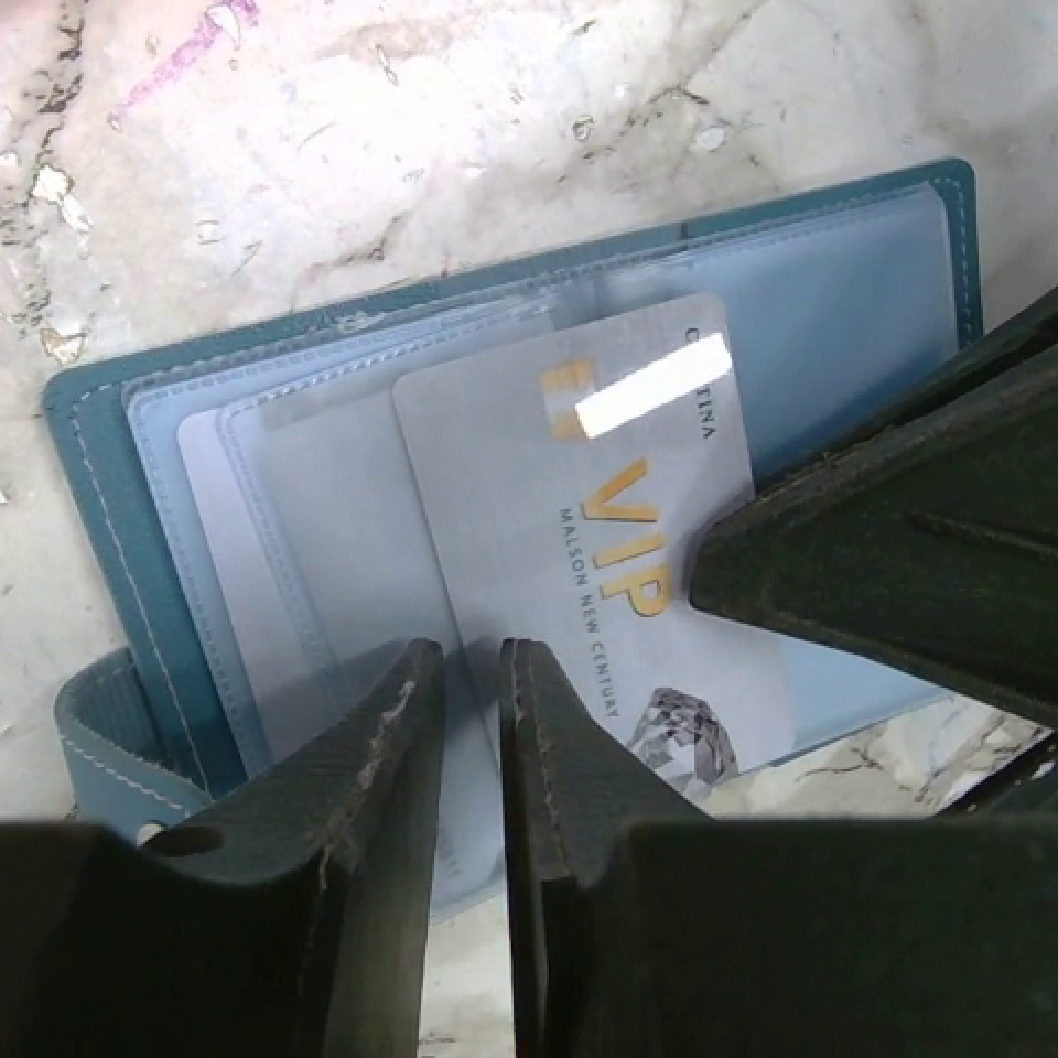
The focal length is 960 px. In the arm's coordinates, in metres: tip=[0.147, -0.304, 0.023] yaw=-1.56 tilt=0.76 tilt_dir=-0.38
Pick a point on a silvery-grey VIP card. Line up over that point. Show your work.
Silvery-grey VIP card: at (574, 439)
Where the gripper would land: (468, 653)
Gap right in the picture ≈ 0.017 m
Gap up in the picture ≈ 0.034 m
Picture right, in the arm's axes = (cos(yaw), sin(yaw)) = (cos(-1.56), sin(-1.56)) = (0.011, -1.000)
Picture up, in the arm's axes = (-sin(yaw), cos(yaw)) = (1.000, 0.011)
Move = gap right · picture right + gap up · picture up = 0.017 · (0.011, -1.000) + 0.034 · (1.000, 0.011) = (0.034, -0.017) m
New position = tip + move = (0.147, -0.304) + (0.034, -0.017) = (0.181, -0.321) m
Distance to move = √(0.034² + (-0.017)²) = 0.038 m
Lined up to begin with (within 0.02 m)? 0.038 ≥ 0.02, so no
